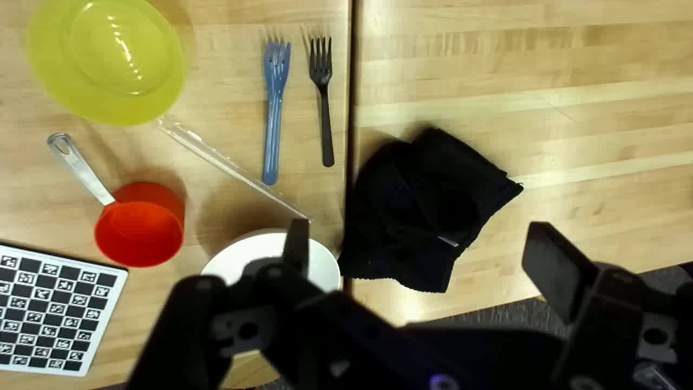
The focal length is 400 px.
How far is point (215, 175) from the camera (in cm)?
47.1
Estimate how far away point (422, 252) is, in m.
0.548
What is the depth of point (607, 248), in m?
0.770
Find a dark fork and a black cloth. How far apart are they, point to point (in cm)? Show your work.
Dark fork: pixel (321, 56), depth ≈ 42.9 cm
Black cloth: pixel (431, 190), depth ≈ 49.2 cm
Difference in the image plane ≈ 19.6 cm
Depth difference = 49.2 - 42.9 = 6.3 cm
Total distance = √(difference in the image plane² + depth difference²) = √(19.6² + 6.3²) = 20.6 cm
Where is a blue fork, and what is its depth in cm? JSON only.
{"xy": [278, 54], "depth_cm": 41.4}
